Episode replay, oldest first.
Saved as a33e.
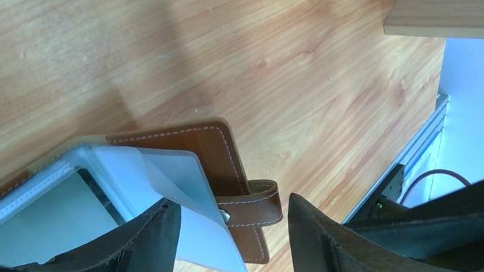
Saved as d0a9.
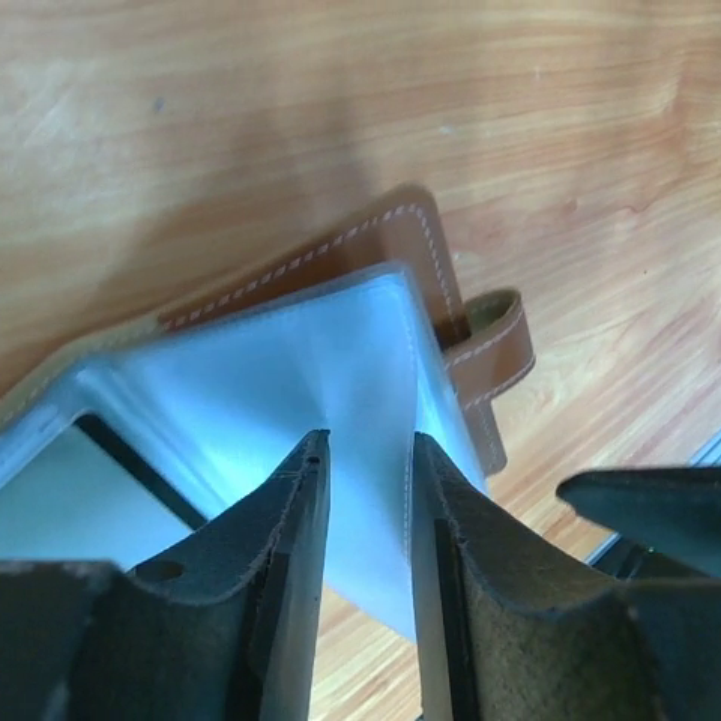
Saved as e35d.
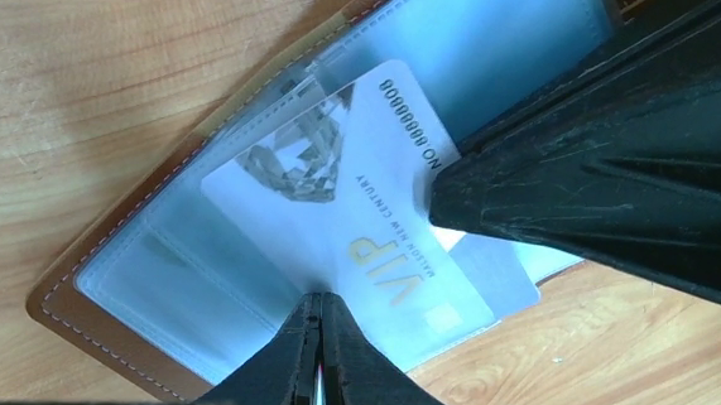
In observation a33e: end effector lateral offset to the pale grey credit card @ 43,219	4 inches to the left.
